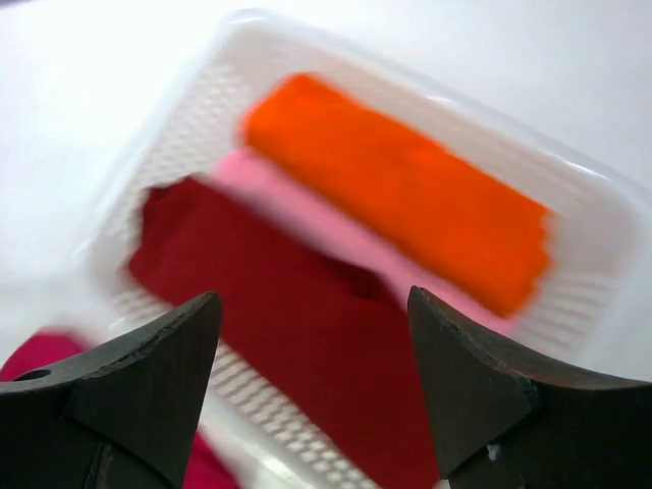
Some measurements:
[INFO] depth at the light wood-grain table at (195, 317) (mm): no light wood-grain table in view
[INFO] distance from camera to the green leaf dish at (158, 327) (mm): not in the image
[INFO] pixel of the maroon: (275, 306)
